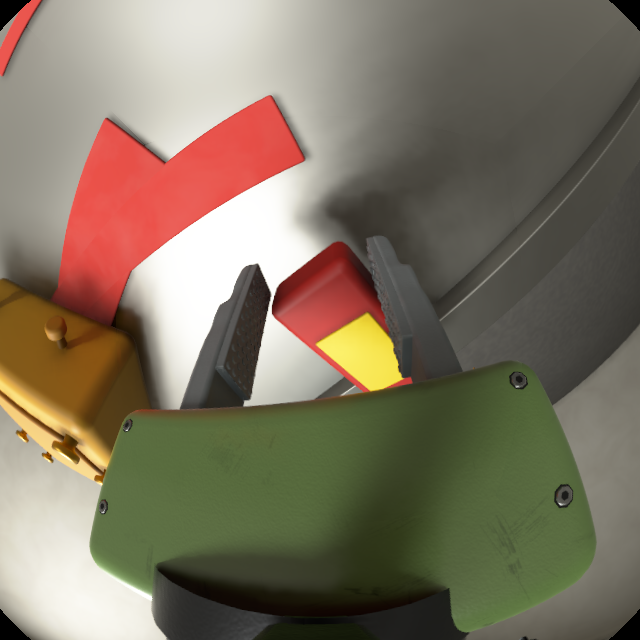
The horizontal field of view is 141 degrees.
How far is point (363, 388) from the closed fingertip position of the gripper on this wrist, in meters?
0.088

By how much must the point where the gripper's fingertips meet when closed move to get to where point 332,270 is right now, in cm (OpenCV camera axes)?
(0.8, 1.2, -2.8)

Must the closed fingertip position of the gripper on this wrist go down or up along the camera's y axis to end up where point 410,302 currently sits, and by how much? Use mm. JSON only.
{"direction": "down", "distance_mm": 28}

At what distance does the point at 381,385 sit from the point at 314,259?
0.295 feet

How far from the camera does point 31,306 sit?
0.172 metres

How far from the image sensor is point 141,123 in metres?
0.114

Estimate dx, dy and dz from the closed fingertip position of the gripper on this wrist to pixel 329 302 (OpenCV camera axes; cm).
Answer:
(0.7, 2.5, -1.9)

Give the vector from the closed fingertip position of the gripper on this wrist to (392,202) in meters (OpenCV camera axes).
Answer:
(0.051, -0.046, 0.017)

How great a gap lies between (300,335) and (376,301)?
0.043 meters

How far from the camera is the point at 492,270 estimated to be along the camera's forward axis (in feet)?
0.553

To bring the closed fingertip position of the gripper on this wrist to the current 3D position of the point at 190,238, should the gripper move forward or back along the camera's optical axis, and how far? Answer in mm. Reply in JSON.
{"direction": "forward", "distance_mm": 32}

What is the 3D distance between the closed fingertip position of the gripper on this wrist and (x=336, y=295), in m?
0.033

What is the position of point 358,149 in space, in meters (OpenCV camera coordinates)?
(0.024, -0.107, 0.138)

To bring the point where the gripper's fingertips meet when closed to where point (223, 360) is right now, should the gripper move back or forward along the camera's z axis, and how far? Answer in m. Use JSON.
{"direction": "back", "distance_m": 0.059}

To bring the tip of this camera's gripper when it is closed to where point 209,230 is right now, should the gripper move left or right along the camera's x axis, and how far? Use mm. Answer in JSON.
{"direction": "left", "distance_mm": 79}

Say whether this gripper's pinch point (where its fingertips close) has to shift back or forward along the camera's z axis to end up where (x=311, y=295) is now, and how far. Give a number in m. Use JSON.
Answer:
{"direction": "back", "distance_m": 0.022}

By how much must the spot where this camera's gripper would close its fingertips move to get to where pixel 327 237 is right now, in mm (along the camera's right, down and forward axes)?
(8, -24, 34)

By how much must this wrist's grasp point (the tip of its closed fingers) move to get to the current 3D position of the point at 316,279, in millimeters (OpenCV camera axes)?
(1, 15, -25)

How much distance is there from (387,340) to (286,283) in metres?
0.062

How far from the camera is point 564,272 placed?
96.2 centimetres
